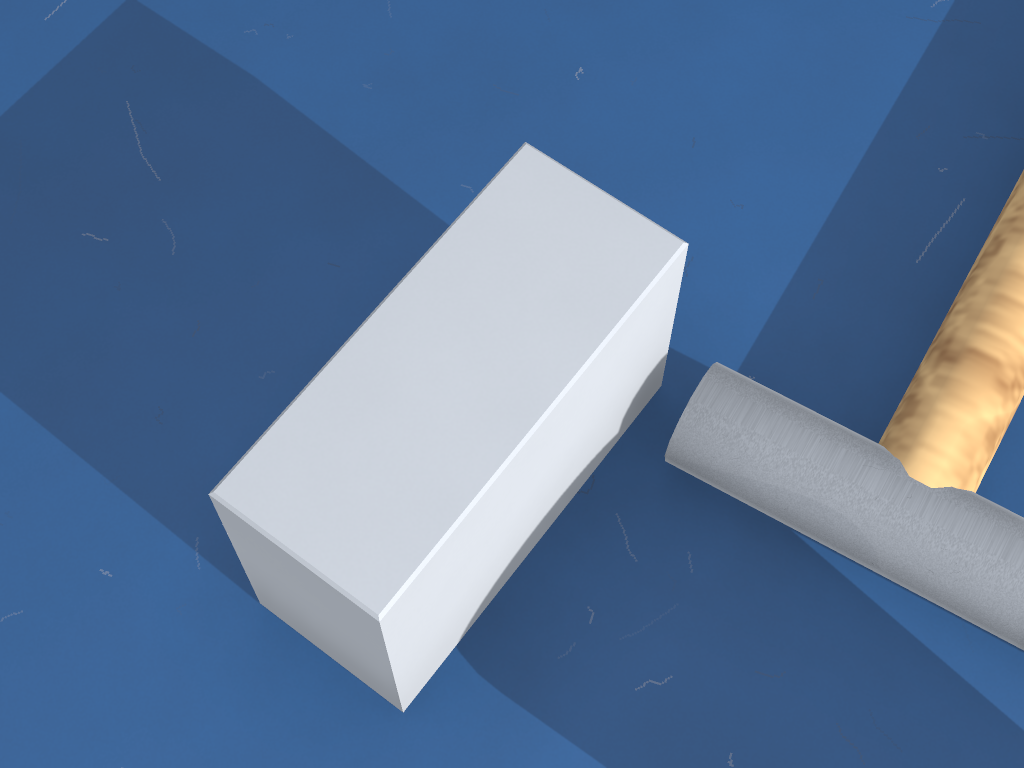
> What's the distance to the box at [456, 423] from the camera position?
Relative to the camera, the box at [456, 423] sits at a depth of 12.3 inches.
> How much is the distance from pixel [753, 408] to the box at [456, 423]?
The actual distance between pixel [753, 408] and the box at [456, 423] is close to 3.3 inches.
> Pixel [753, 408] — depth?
The distance from the camera to pixel [753, 408] is 14.3 inches.
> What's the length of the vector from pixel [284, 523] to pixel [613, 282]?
Pixel [613, 282] lies at a distance from pixel [284, 523] of about 3.3 inches.
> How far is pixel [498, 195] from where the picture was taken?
Along the camera's viewing axis, pixel [498, 195] is 13.2 inches out.
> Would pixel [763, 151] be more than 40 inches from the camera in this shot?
no
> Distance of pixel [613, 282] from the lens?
In this image, the depth of pixel [613, 282] is roughly 12.9 inches.
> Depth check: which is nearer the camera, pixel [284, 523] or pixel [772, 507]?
The nearer to the camera, of pixel [284, 523] and pixel [772, 507], is pixel [284, 523].
